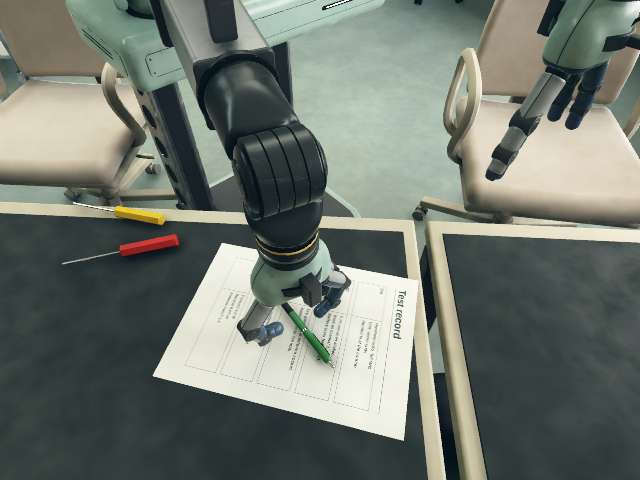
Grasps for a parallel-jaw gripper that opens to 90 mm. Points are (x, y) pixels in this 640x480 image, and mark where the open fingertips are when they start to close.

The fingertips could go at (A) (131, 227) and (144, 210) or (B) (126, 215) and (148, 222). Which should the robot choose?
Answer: A

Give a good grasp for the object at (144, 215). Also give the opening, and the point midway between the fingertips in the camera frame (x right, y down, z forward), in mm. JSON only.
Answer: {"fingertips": [[132, 229], [142, 209]], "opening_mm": 44, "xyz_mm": [-292, -34, 610]}

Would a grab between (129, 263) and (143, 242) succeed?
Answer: Yes

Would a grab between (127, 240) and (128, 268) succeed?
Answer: Yes

